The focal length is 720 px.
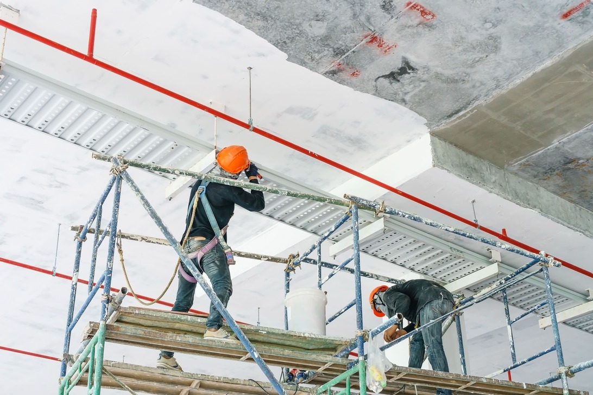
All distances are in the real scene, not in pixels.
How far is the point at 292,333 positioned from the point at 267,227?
3394 millimetres

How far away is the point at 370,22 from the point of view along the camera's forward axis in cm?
658

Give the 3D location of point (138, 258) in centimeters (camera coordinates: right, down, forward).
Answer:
(-213, 82, 975)

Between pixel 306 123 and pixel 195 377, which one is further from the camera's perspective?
pixel 306 123

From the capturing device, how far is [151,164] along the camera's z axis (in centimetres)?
591

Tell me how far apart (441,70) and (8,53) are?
4.15 m

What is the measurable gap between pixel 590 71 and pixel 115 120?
182 inches

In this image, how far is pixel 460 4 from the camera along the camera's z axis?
6426mm

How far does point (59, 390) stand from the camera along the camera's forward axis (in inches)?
229

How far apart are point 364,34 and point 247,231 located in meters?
3.53

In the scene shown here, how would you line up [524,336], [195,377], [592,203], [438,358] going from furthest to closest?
[524,336] → [592,203] → [438,358] → [195,377]

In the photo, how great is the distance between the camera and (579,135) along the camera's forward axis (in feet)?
26.1

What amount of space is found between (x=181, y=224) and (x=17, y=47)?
3.11m

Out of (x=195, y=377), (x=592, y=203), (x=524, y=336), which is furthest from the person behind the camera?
(x=524, y=336)

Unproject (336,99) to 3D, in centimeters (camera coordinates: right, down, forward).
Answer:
(41, -101, 741)

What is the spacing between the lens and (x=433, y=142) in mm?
7844

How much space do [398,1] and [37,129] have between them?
3489mm

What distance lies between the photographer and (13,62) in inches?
246

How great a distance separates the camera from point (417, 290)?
7.64 metres

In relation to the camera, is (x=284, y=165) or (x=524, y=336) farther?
(x=524, y=336)

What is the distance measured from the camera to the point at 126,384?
19.4 ft

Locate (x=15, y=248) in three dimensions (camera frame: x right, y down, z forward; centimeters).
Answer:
(-365, 66, 938)

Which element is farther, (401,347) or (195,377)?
(401,347)
